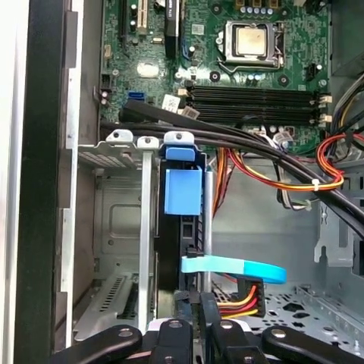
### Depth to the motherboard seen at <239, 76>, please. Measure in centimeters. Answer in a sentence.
In this image, the depth of the motherboard seen at <239, 76> is roughly 32.3 centimeters.

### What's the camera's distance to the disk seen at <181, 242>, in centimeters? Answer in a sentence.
Seen from the camera, the disk seen at <181, 242> lies at a depth of 17.6 centimeters.

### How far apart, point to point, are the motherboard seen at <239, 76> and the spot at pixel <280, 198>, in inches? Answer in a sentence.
The segment joining the motherboard seen at <239, 76> and the spot at pixel <280, 198> has a length of 5.5 inches.

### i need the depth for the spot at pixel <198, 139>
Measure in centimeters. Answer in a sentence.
In camera coordinates, the spot at pixel <198, 139> has a depth of 24.5 centimeters.

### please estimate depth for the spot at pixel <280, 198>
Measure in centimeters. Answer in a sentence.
The spot at pixel <280, 198> appears at a camera distance of 28.3 centimeters.

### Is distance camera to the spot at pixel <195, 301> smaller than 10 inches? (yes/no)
Yes

